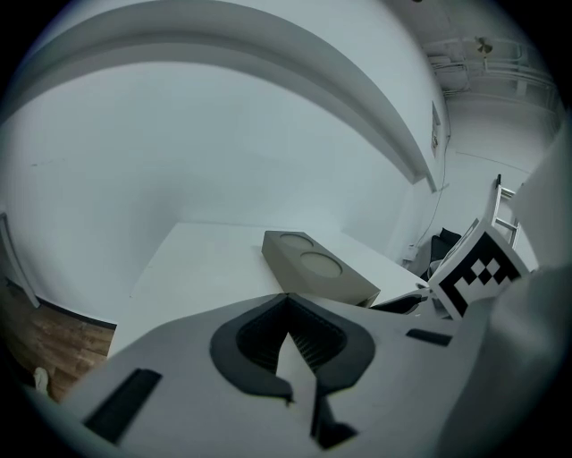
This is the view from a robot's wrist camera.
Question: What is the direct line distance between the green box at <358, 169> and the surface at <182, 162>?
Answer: I don't see a green box.

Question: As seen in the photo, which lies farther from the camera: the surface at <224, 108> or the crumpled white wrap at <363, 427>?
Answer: I'd need a view that shows the crumpled white wrap, and this one doesn't.

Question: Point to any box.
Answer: <317, 268>

